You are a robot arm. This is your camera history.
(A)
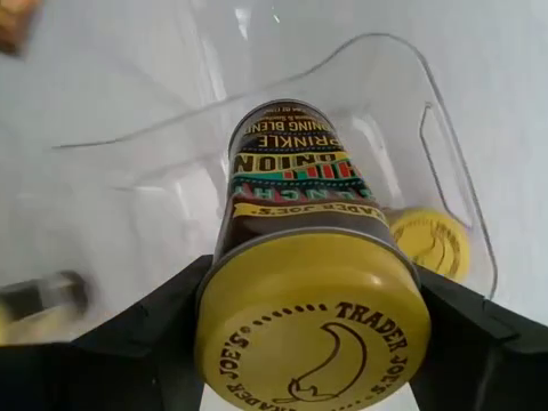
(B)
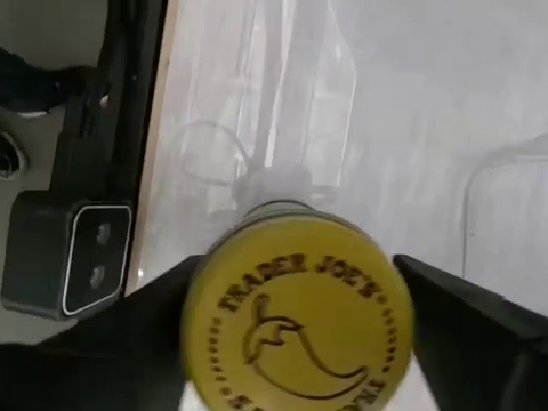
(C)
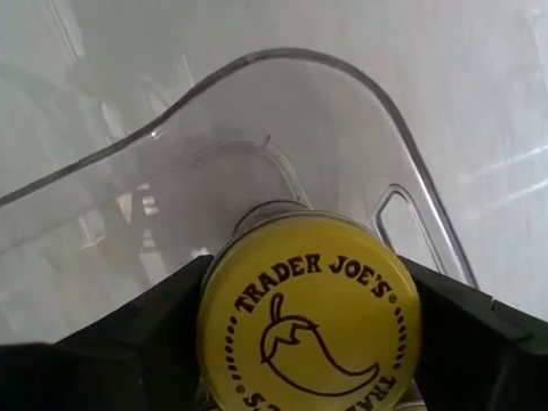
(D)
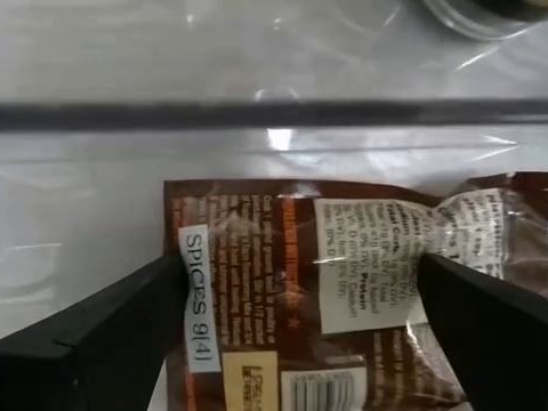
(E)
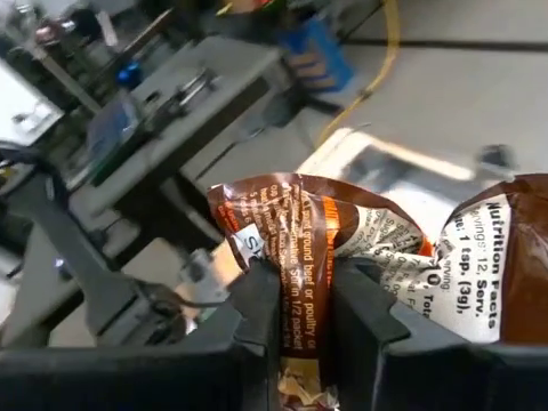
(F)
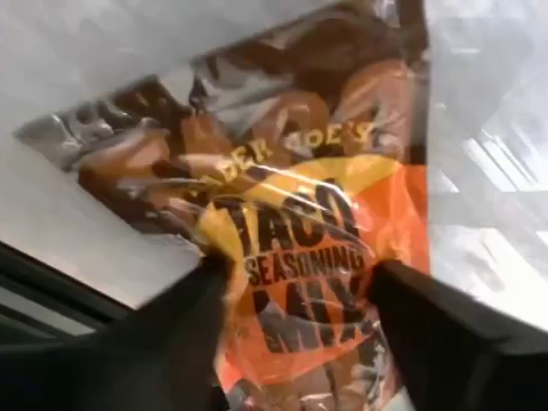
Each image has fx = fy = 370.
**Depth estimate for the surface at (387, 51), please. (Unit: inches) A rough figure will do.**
approx. 3 in

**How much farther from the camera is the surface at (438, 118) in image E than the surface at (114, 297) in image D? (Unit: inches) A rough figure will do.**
68 in

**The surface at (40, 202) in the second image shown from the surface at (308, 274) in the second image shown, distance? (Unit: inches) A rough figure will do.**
approx. 5 in

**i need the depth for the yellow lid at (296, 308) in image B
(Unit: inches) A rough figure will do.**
approx. 3 in

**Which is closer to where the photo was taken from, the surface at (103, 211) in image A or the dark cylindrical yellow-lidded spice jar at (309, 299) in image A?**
the dark cylindrical yellow-lidded spice jar at (309, 299) in image A

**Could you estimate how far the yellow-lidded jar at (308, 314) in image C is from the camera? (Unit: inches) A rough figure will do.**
approx. 3 in

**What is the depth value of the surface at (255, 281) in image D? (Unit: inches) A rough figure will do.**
approx. 4 in

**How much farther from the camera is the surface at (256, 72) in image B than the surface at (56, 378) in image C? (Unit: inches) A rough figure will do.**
6 in

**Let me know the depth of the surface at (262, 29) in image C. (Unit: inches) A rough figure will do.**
approx. 8 in

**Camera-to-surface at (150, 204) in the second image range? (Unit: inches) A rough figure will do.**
approx. 8 in

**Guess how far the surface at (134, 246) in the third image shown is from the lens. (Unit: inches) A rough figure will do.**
approx. 8 in

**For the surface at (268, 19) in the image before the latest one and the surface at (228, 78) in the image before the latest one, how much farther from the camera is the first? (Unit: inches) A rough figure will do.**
approx. 64 in

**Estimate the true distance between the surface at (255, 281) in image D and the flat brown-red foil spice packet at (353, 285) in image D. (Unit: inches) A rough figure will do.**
approx. 1 in

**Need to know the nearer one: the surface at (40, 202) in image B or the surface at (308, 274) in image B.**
the surface at (308, 274) in image B

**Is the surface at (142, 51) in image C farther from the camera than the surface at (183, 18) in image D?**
yes

